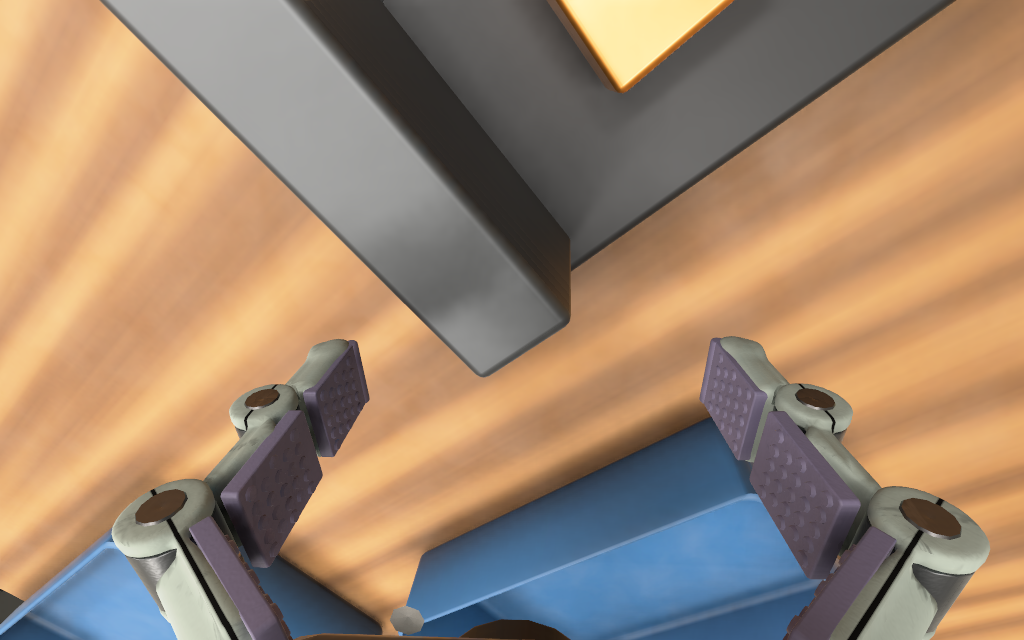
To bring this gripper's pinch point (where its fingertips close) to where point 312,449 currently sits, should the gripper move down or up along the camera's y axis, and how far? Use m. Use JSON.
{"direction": "down", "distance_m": 0.017}

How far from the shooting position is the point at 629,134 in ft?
0.45

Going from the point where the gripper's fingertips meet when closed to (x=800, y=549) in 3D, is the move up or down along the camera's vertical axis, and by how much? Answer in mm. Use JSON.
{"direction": "down", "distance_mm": 31}

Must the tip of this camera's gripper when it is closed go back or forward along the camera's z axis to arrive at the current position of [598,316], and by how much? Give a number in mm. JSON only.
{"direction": "forward", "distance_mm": 61}

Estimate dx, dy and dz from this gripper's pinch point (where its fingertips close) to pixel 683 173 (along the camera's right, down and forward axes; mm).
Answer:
(48, -61, 0)

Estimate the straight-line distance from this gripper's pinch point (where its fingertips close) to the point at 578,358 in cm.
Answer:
7.7

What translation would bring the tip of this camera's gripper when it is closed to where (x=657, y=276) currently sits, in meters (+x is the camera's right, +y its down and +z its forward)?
(0.056, -0.034, 0.049)

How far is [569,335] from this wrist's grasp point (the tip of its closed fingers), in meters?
0.07

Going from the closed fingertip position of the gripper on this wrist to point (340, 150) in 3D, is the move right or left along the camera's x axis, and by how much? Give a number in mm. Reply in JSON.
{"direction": "left", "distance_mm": 40}

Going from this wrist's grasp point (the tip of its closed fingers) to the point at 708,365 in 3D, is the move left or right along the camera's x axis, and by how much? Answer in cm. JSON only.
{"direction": "right", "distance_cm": 5.3}

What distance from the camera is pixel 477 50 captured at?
0.13m

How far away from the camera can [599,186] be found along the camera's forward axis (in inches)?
5.66

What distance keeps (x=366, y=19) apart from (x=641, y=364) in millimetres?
169

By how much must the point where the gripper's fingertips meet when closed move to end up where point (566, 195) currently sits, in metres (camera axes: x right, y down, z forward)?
(0.012, -0.056, 0.007)

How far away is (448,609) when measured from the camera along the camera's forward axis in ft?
0.79

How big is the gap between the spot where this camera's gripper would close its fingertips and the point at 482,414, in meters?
0.10

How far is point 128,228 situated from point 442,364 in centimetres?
15.8

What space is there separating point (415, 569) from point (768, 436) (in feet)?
0.94

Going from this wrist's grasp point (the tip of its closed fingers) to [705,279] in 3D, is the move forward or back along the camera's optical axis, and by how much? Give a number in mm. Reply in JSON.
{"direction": "forward", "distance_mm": 47}

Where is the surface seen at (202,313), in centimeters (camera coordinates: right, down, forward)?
(-15.7, -0.3, 22.4)
